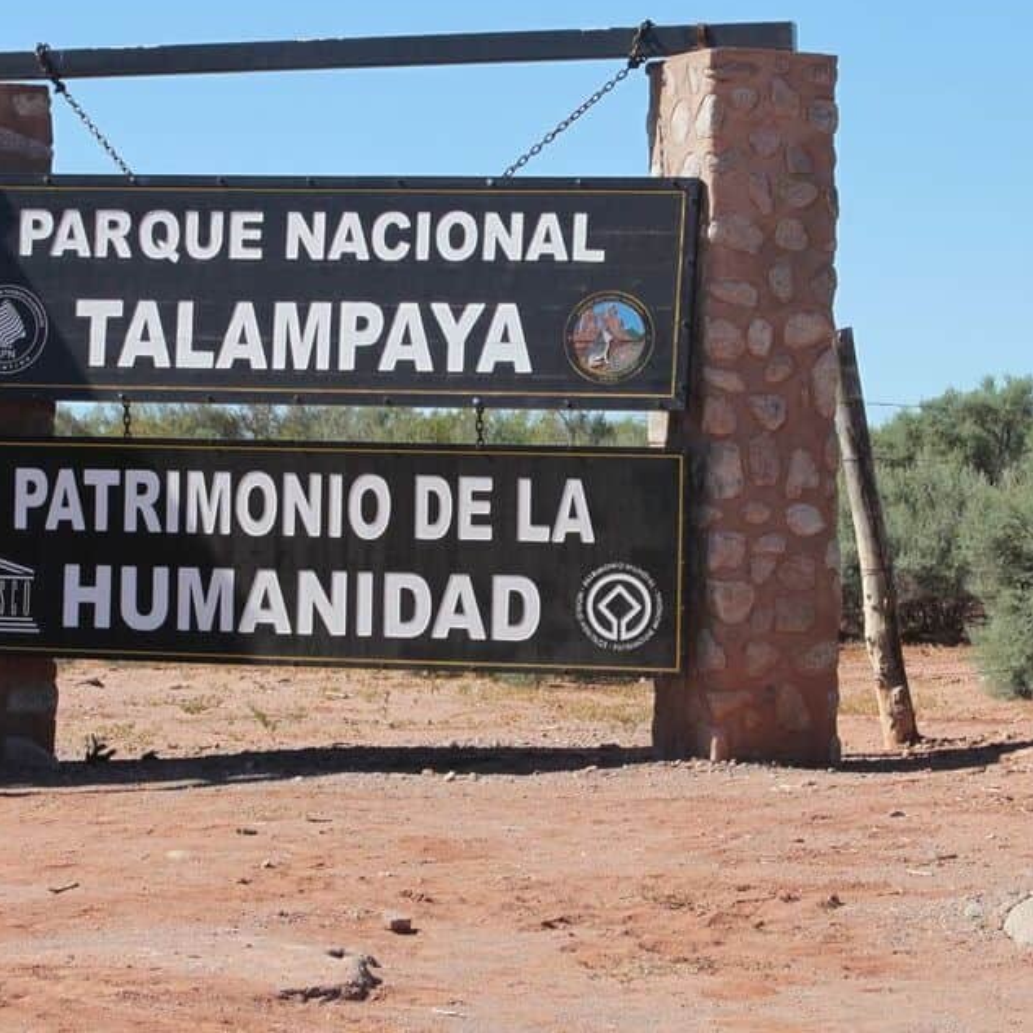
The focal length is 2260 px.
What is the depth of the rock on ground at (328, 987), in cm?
733.6
